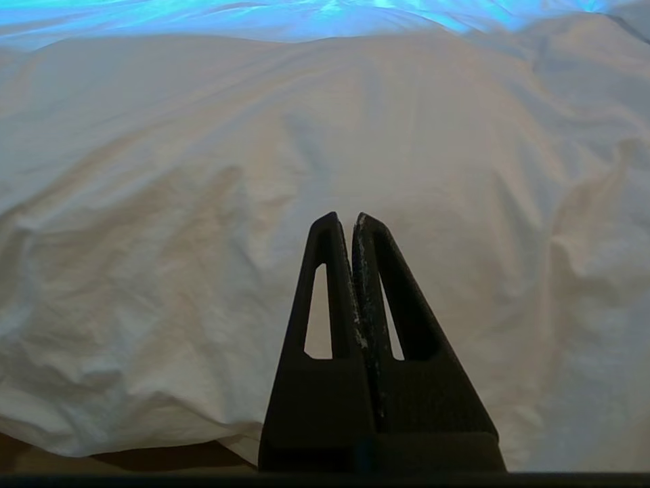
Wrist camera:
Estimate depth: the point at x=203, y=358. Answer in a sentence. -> It's 36.6 centimeters away.
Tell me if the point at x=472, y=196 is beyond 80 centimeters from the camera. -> nope
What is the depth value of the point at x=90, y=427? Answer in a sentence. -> The point at x=90, y=427 sits about 40.3 centimeters away.
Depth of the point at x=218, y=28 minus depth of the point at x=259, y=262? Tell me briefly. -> Looks like 27.0 centimeters.
